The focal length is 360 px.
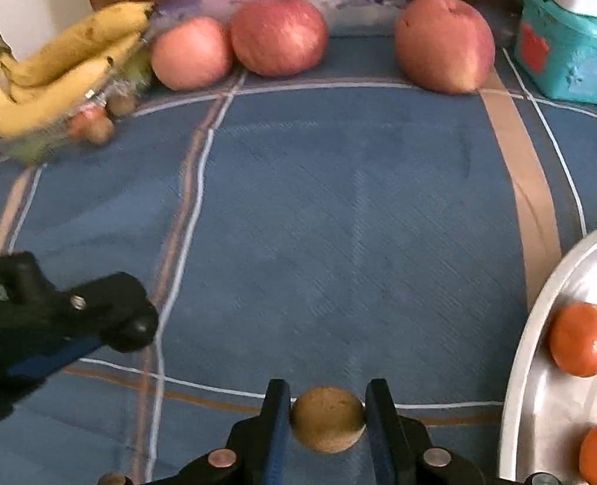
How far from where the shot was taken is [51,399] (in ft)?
0.585

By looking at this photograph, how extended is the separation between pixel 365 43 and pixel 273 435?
12.95 inches

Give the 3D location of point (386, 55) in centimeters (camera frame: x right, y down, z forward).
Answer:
(7.3, -16.8, 28.3)

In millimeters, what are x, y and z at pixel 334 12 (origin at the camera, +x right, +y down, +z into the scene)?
(29, -219, 291)

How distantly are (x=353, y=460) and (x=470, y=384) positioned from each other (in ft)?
0.214

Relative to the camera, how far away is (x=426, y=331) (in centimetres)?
16.2

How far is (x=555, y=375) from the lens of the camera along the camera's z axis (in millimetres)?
137

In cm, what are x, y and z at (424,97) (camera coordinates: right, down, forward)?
(9.0, -11.0, 24.2)

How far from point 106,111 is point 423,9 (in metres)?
0.273

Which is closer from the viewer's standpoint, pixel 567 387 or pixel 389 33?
pixel 567 387

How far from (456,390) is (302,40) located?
0.259m

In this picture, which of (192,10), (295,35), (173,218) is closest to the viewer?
(173,218)

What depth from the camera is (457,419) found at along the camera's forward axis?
0.139 metres

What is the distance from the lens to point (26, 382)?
0.106 m

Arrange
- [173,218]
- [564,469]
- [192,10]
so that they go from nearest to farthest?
[564,469], [173,218], [192,10]

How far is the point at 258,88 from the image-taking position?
0.910 ft

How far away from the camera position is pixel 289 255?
197mm

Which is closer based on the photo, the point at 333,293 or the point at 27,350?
the point at 27,350

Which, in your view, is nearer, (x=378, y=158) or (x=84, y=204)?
(x=378, y=158)

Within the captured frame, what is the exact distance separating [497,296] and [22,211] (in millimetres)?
392

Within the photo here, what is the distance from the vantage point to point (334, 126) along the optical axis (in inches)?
9.30

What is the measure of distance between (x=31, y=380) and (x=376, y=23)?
367mm

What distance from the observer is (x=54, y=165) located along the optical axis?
29.6cm
